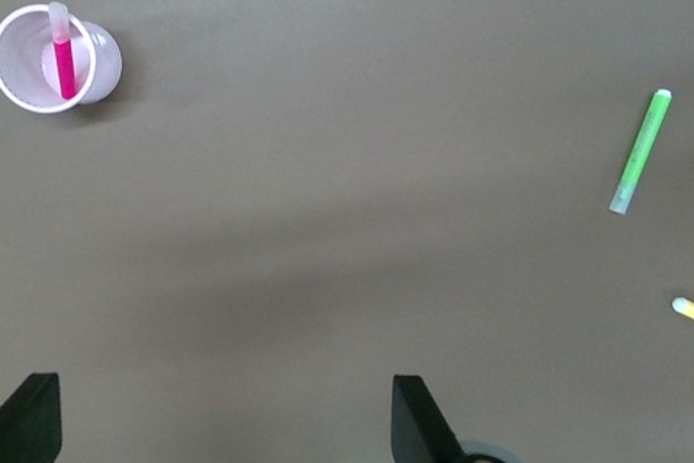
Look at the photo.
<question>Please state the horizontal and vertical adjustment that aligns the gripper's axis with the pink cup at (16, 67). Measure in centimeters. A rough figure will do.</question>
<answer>Go 22 centimeters left and 13 centimeters up.</answer>
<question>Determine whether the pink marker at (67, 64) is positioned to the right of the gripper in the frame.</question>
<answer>Nope.</answer>
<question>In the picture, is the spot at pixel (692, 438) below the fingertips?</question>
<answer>Yep.</answer>
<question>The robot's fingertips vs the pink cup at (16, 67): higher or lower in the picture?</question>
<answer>In the picture, the robot's fingertips appear lower than the pink cup at (16, 67).</answer>
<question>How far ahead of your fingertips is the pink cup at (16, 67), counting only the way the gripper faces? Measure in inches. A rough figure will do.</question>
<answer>About 14 inches.</answer>
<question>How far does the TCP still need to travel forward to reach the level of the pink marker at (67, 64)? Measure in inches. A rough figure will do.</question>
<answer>About 14 inches, forward only.</answer>
